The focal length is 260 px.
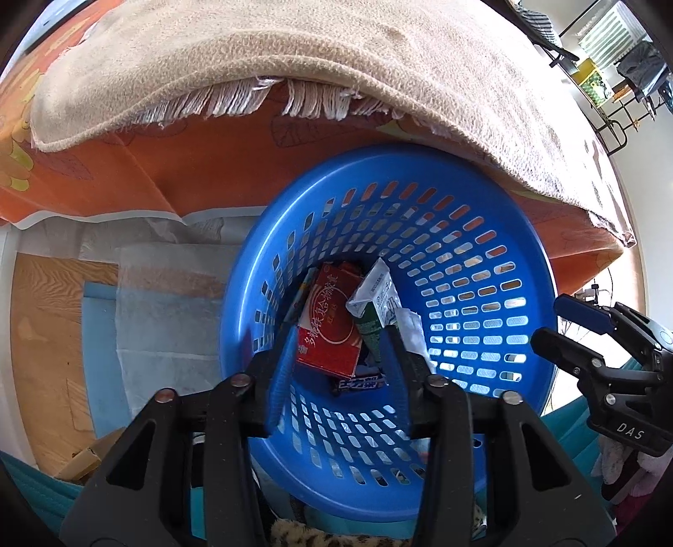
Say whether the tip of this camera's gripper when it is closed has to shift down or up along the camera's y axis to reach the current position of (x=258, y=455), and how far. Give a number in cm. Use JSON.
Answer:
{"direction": "down", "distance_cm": 5.2}

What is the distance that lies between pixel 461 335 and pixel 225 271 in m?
0.32

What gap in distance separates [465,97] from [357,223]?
15.5 centimetres

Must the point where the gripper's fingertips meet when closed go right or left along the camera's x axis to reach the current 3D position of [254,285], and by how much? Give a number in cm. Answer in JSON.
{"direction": "left", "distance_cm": 3.9}

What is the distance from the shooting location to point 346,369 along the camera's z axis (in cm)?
26.8

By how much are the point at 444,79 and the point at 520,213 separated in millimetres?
124

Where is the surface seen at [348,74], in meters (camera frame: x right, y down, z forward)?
(0.004, -0.064, 0.070)

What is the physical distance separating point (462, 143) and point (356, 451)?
227mm

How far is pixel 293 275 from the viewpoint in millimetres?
268

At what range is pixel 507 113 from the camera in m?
0.11

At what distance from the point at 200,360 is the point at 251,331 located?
0.26 metres

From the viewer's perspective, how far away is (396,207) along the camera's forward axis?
216mm

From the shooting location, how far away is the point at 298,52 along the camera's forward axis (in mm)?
71

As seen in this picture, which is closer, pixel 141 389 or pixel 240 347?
pixel 240 347

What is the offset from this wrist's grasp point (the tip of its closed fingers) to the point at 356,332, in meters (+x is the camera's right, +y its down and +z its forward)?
(0.022, 0.041, 0.157)

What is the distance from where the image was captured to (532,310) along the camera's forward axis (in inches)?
6.96

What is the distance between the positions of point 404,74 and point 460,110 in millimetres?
29

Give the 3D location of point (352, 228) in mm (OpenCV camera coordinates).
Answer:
(14, -35, 247)

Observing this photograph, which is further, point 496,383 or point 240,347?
point 496,383

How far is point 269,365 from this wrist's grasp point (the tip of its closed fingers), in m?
0.05

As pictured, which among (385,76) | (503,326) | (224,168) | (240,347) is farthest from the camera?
(503,326)

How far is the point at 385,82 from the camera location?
3.14 inches

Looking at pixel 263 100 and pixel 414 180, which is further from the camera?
pixel 414 180

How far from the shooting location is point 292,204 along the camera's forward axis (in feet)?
0.40

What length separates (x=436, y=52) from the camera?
103 millimetres

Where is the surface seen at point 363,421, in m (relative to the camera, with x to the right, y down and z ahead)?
(0.028, 0.173, 0.249)

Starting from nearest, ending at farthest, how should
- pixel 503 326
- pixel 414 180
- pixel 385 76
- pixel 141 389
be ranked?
pixel 385 76
pixel 414 180
pixel 503 326
pixel 141 389
